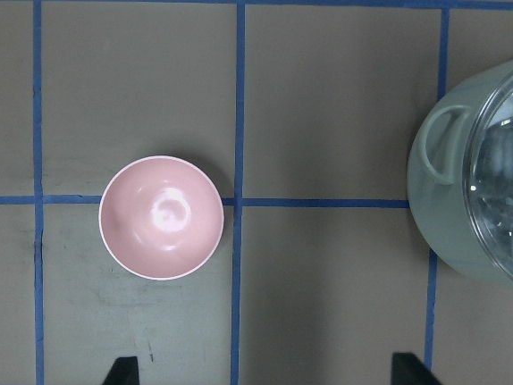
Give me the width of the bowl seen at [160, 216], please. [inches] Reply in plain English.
Side to side, the width of the bowl seen at [160, 216] is about 5.3 in.

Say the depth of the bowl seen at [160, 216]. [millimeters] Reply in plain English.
In this image, the depth of the bowl seen at [160, 216] is roughly 495 mm.

